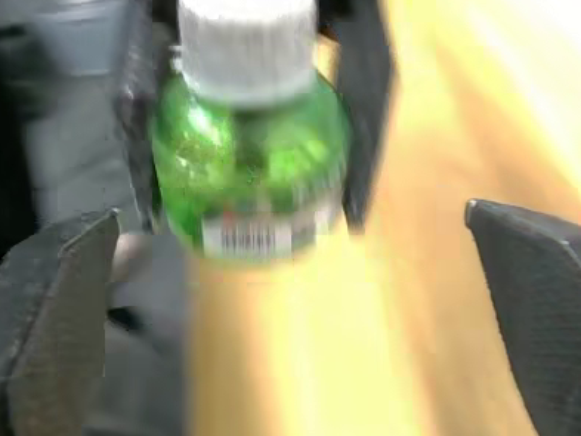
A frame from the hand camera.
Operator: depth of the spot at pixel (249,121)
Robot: 0.114 meters.
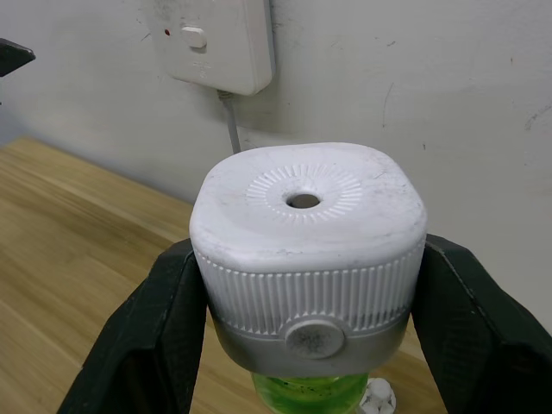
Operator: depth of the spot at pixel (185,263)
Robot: 0.078 meters.
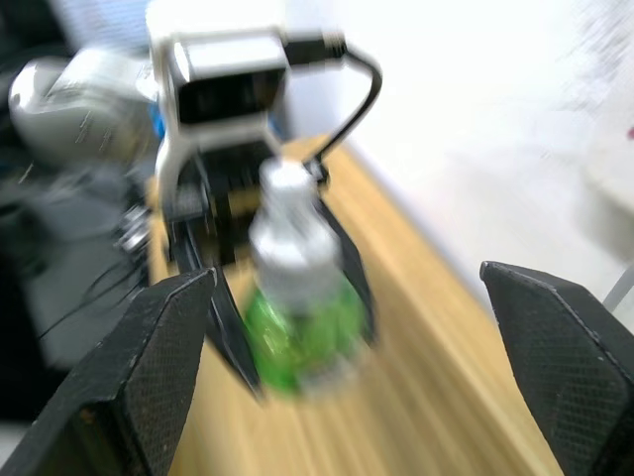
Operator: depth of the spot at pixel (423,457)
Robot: 0.258 meters.
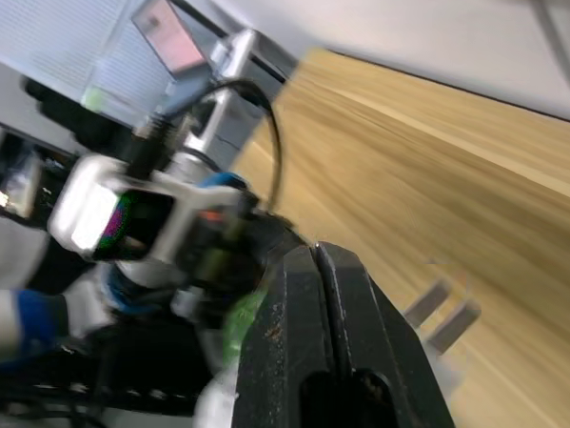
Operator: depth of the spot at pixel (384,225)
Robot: 0.393 meters.
